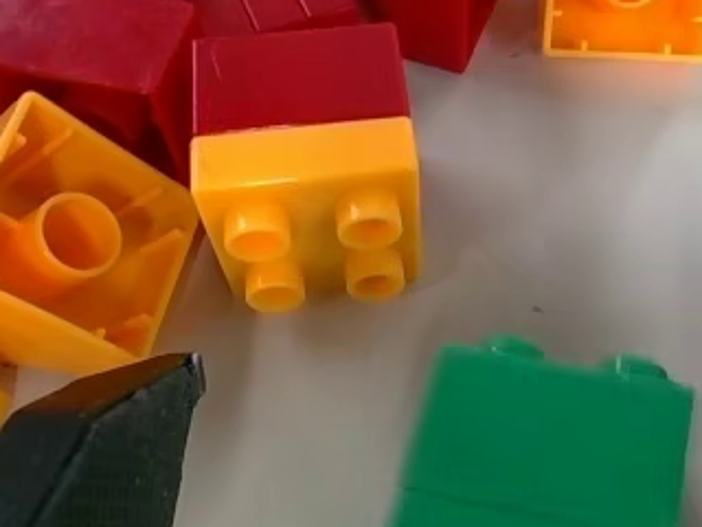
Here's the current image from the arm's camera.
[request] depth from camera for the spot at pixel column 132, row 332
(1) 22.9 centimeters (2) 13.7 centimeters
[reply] 2
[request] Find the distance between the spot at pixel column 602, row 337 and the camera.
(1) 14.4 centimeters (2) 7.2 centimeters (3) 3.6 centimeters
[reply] 1
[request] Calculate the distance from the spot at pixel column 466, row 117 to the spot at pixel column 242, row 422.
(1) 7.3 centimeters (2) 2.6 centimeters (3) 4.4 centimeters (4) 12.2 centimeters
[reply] 1
